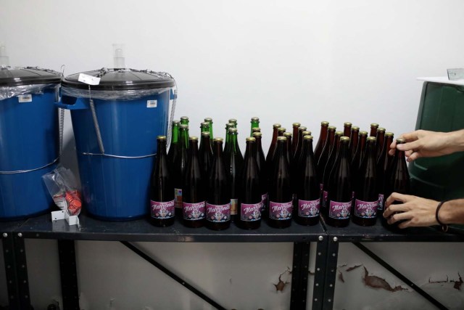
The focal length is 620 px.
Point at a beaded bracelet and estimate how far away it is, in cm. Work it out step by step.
Position in the image: (438, 220)
Endpoints: (438, 203), (444, 231)
Span in the image = √((444 − 438)² + (231 − 203)²) = 29 px
Physical span ≈ 8.8 cm
Depth = focal length × physical span / span in the image = 620 × 8.8 / 29 = 188.1 cm
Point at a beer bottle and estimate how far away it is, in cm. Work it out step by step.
Position in the image: (234, 170)
Endpoints: (233, 128), (233, 221)
Span in the image = 221 − 128 = 93 px
Physical span ≈ 29.5 cm
Depth = focal length × physical span / span in the image = 620 × 29.5 / 93 = 196.7 cm
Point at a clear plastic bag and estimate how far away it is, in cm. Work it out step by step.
Position in the image: (64, 190)
Endpoints: (53, 170), (77, 215)
Span in the image = √((77 − 53)² + (215 − 170)²) = 51 px
Physical span ≈ 16.1 cm
Depth = focal length × physical span / span in the image = 620 × 16.1 / 51 = 195.7 cm
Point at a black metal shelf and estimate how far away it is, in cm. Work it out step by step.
Position in the image: (160, 234)
Endpoints: (14, 229), (323, 234)
Span in the image = √((323 − 14)² + (234 − 229)²) = 309 px
Physical span ≈ 93.3 cm
Depth = focal length × physical span / span in the image = 620 × 93.3 / 309 = 187.2 cm
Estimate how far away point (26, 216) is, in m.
1.943
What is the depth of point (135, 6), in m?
2.118
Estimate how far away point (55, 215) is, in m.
1.940
